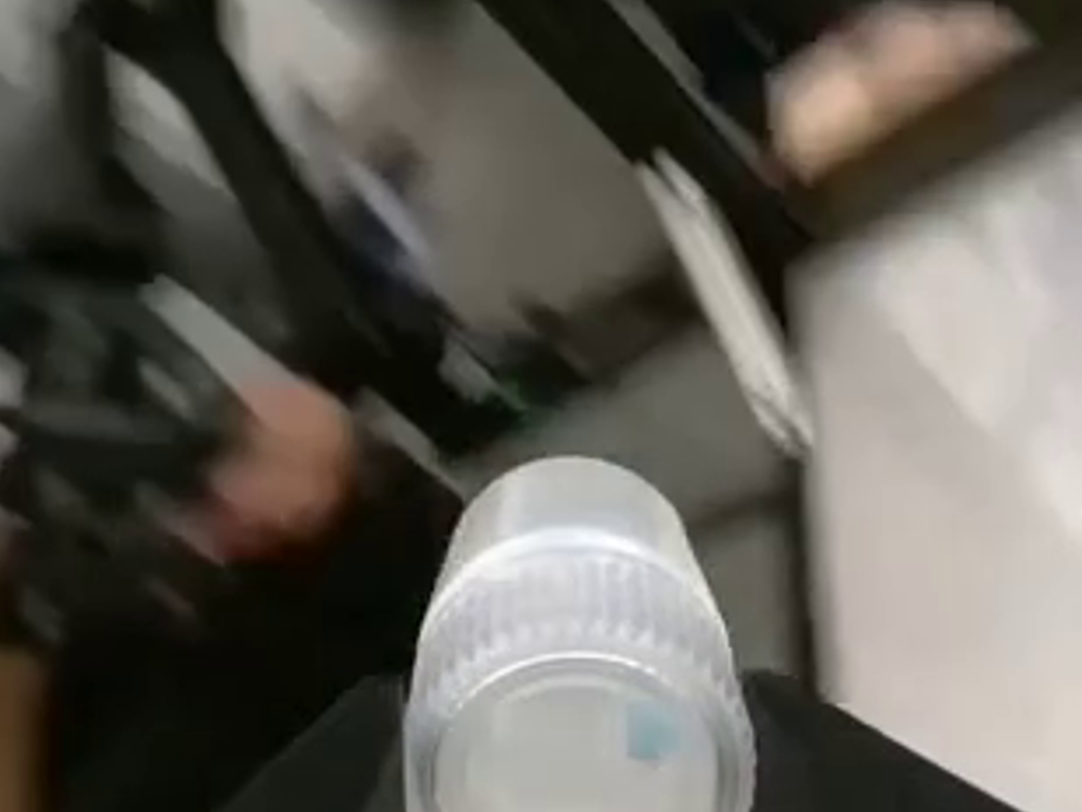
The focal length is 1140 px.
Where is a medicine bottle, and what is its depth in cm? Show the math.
Position in the image: (576, 698)
Opposite edges: (411, 691), (744, 691)
Apparent size = 744 - 411 = 333 px
True size ≈ 3.0 cm
Depth = focal length * true size / apparent size = 1140 * 3.0 / 333 = 10.3 cm
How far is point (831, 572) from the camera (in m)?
0.564
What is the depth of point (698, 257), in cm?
65.5
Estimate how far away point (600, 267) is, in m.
0.909
